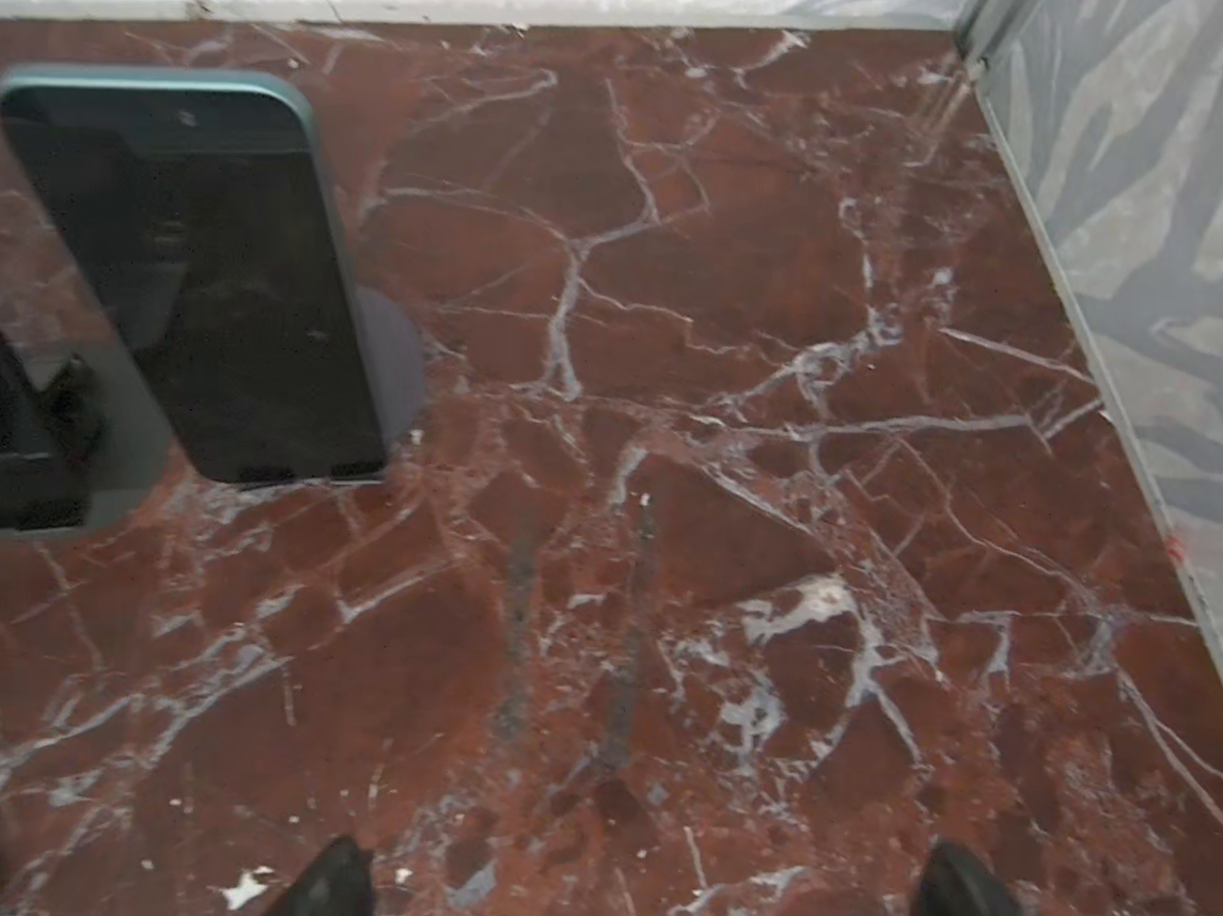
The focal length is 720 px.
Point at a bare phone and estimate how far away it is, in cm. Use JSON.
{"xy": [168, 161], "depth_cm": 18.4}
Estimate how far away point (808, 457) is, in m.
0.34
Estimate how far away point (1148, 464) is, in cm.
40.9
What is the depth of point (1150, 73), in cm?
39.3
